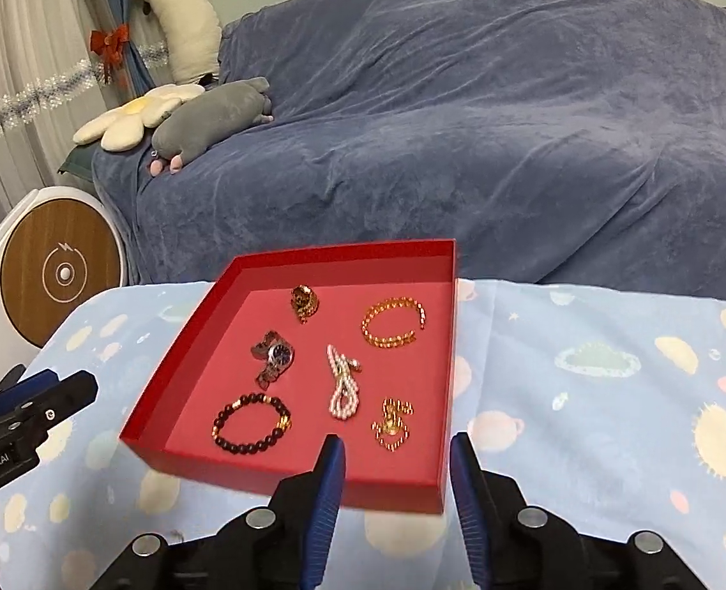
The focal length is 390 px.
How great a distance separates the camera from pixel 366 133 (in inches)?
35.62

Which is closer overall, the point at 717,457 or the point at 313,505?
the point at 313,505

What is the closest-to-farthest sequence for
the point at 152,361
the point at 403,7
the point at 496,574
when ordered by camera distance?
the point at 496,574, the point at 152,361, the point at 403,7

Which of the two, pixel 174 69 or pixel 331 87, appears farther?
pixel 174 69

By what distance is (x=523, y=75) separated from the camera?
909 millimetres

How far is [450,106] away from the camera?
3.114ft

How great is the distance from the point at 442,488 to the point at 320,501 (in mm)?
131

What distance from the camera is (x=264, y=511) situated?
75mm

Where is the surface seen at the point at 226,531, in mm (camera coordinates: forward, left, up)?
(67, 29, -48)

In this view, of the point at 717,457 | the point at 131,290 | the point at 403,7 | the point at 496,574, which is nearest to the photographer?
the point at 496,574

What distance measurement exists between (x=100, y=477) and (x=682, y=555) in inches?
18.26

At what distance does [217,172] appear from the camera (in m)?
0.971

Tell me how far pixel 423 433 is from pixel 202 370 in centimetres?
22.3

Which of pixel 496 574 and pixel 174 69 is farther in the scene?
pixel 174 69

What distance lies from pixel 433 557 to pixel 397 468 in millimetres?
67

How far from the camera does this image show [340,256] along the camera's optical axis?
1.310 feet

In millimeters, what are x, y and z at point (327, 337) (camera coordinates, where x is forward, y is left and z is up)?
(362, 33, -39)

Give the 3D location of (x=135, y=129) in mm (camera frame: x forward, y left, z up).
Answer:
(1068, 757, 568)

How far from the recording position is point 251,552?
0.202 ft

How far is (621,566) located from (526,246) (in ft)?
2.499

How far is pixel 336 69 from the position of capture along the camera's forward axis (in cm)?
116.8

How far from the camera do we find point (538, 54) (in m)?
0.884

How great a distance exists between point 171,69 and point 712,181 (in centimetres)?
208.1
